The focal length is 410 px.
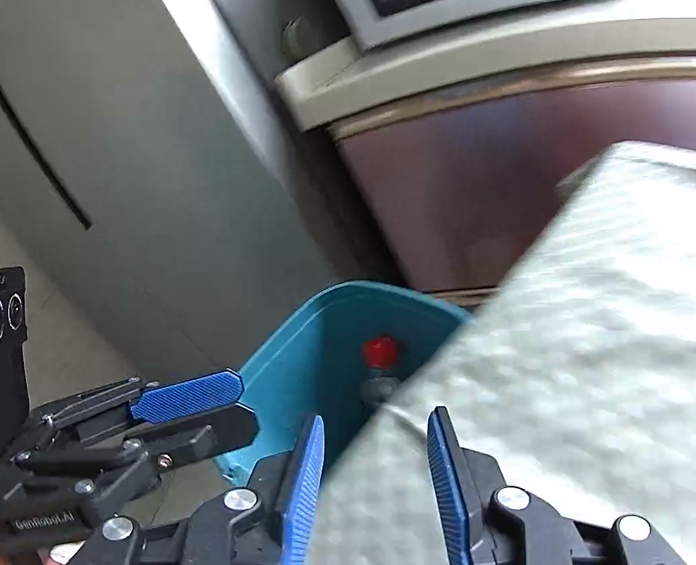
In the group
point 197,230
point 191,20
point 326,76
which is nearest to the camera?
point 191,20

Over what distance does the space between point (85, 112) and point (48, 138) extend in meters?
0.15

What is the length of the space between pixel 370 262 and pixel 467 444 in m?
0.55

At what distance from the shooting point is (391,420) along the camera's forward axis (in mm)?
187

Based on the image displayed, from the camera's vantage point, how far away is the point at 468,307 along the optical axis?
66.8cm

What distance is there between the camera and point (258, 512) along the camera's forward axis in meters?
0.07

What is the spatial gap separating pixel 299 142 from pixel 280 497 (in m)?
0.55

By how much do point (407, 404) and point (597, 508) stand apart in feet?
0.34

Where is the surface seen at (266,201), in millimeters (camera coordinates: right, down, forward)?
(-112, -112, 551)

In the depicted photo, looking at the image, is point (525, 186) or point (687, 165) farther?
point (525, 186)

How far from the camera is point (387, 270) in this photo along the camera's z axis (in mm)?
740

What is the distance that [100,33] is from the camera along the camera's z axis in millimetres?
416

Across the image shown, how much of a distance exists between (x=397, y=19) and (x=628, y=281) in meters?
0.59

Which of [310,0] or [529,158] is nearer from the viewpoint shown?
[529,158]

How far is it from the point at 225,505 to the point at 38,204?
100.2cm

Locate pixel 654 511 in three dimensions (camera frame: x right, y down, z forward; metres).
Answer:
(0.109, 0.080, 0.099)

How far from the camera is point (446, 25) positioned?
1.873 ft

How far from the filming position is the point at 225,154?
20.27 inches

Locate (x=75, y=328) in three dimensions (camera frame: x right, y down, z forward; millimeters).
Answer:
(-847, 120, 1069)

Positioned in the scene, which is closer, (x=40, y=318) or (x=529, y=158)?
(x=529, y=158)

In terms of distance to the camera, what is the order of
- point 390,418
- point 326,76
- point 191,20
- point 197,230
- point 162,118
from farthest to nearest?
point 197,230
point 326,76
point 162,118
point 191,20
point 390,418

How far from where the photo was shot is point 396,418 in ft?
0.61

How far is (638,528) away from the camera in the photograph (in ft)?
0.18
